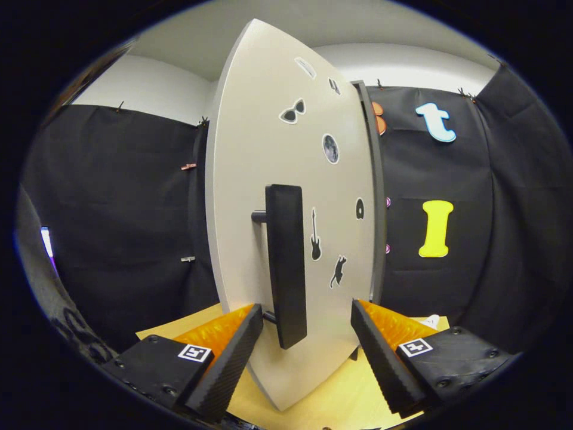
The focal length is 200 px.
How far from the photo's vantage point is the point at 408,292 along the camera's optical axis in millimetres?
806

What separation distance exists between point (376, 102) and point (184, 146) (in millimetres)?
1235

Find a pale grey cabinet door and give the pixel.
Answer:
(250, 180)

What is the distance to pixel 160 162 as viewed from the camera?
991 millimetres

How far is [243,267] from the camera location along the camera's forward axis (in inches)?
5.83

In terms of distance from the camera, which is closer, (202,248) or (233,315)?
(233,315)

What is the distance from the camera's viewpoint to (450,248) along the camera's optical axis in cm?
69.7

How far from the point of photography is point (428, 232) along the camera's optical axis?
29.72 inches

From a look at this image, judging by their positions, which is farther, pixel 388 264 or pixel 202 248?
pixel 202 248

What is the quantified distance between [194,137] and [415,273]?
169.4cm

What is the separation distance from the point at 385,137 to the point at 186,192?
1.220 meters

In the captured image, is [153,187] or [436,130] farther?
[153,187]

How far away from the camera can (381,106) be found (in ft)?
2.688

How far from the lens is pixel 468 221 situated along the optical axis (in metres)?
0.638

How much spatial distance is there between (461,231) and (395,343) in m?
0.981

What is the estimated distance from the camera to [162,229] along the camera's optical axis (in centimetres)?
98.1

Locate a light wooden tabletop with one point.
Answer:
(334, 397)

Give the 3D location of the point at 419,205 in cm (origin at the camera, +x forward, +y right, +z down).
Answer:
(77.5, 62.6, -6.1)

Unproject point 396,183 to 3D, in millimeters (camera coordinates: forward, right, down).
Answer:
(825, 521, -183)
